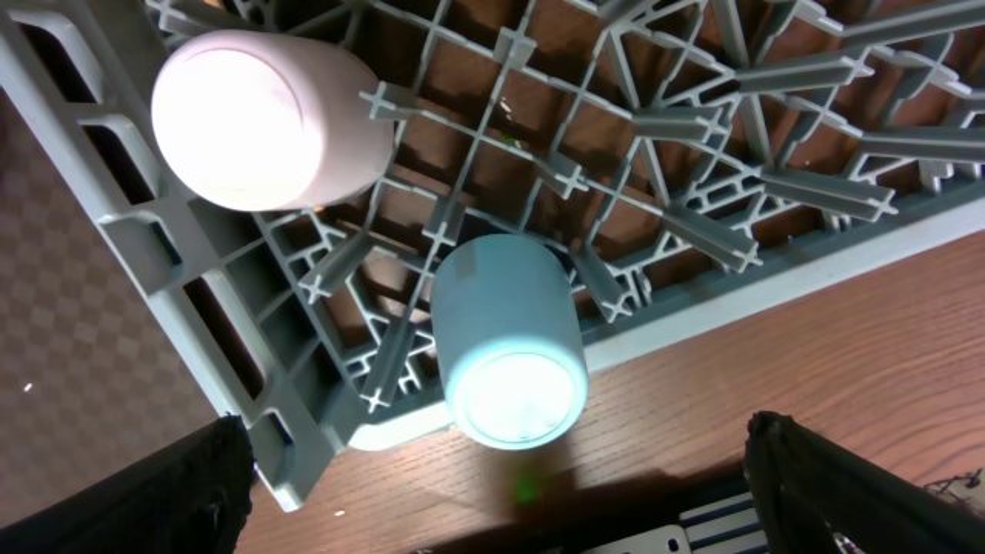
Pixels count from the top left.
With respect to the gripper tips, the lateral displacement of the pale pink cup near (271, 140) is 0.070 metres left.
Looking through the camera, the pale pink cup near (271, 140) is about 0.161 metres away.
